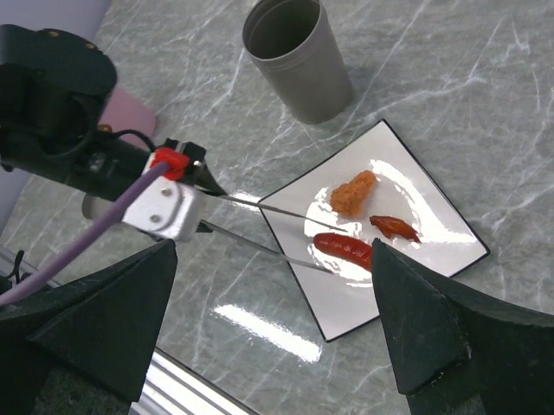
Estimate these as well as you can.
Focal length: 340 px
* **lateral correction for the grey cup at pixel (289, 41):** right
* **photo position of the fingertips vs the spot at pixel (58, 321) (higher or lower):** higher
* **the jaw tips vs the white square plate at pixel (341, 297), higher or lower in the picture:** higher
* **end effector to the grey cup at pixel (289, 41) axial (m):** 0.40
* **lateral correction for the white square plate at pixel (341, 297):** right
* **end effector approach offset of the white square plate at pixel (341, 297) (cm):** 10
